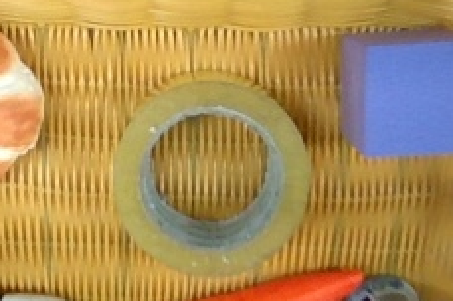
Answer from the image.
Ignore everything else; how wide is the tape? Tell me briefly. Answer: To fit around the tape, the fingers should spread 4.4 inches.
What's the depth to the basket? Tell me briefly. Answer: From the viewpoint of this photo, the basket is 17.8 inches away.
